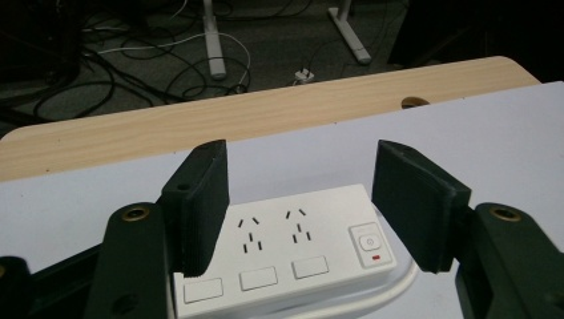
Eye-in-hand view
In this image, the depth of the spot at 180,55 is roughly 141.4 centimetres.
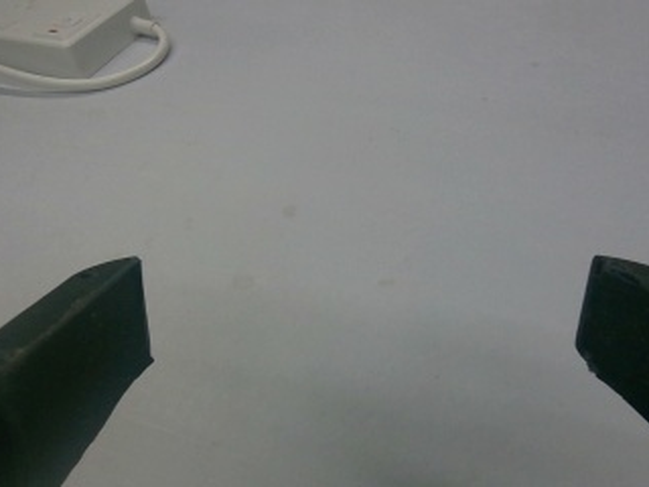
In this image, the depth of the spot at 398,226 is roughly 19.5 centimetres.
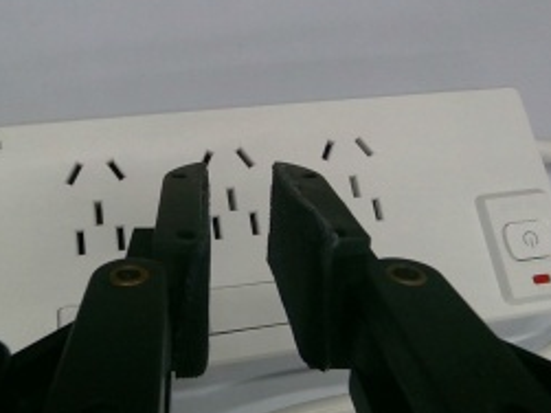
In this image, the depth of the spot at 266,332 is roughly 15.1 centimetres.
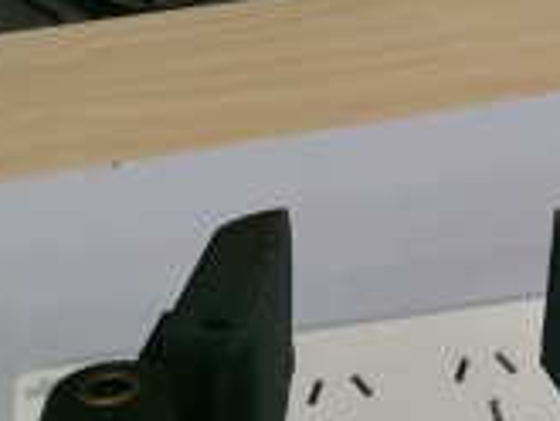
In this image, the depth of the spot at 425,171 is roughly 28.2 centimetres.
